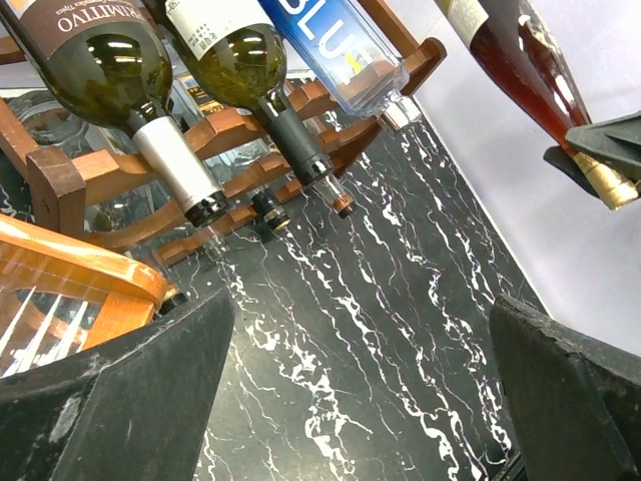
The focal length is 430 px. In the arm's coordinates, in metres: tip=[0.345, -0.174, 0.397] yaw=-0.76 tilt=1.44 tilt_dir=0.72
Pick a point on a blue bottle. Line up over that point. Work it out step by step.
Blue bottle: pixel (350, 59)
Spot straight below the gripper: (160, 428)
Gap right in the image ≈ 0.040 m
Gap up in the image ≈ 0.250 m
Image right, in the arm's axes = (cos(yaw), sin(yaw)) = (cos(-0.76), sin(-0.76)) = (0.725, -0.689)
Image up, in the arm's axes = (-sin(yaw), cos(yaw)) = (0.689, 0.725)
Move = gap right · image right + gap up · image up = 0.040 · (0.725, -0.689) + 0.250 · (0.689, 0.725) = (0.201, 0.154) m
New position = tip + move = (0.345, -0.174) + (0.201, 0.154) = (0.546, -0.020) m
Distance to move = √(0.201² + 0.154²) = 0.253 m
Lined up already (within 0.02 m)? 0.253 ≥ 0.02, so no
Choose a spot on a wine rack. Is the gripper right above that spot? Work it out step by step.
Wine rack: pixel (73, 182)
Spot straight below the gripper: (160, 428)
Gap right in the image ≈ -0.108 m
Gap up in the image ≈ 0.085 m
Image right, in the arm's axes = (cos(yaw), sin(yaw)) = (cos(-0.76), sin(-0.76)) = (0.725, -0.689)
Image up, in the arm's axes = (-sin(yaw), cos(yaw)) = (0.689, 0.725)
Move = gap right · image right + gap up · image up = -0.108 · (0.725, -0.689) + 0.085 · (0.689, 0.725) = (-0.020, 0.136) m
New position = tip + move = (0.345, -0.174) + (-0.020, 0.136) = (0.325, -0.038) m
Distance to move = √((-0.020)² + 0.136²) = 0.137 m
Lined up (within 0.02 m)? 0.137 ≥ 0.02, so no
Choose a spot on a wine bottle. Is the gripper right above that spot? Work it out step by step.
Wine bottle: pixel (223, 37)
Spot straight below the gripper: (160, 428)
Gap right in the image ≈ -0.057 m (as if seen from straight overhead; perspective puts the point's pixel right of the landing spot)
Gap up in the image ≈ 0.219 m
Image right, in the arm's axes = (cos(yaw), sin(yaw)) = (cos(-0.76), sin(-0.76)) = (0.725, -0.689)
Image up, in the arm's axes = (-sin(yaw), cos(yaw)) = (0.689, 0.725)
Move = gap right · image right + gap up · image up = -0.057 · (0.725, -0.689) + 0.219 · (0.689, 0.725) = (0.110, 0.198) m
New position = tip + move = (0.345, -0.174) + (0.110, 0.198) = (0.455, 0.024) m
Distance to move = √(0.110² + 0.198²) = 0.227 m
Lined up (within 0.02 m)? 0.227 ≥ 0.02, so no
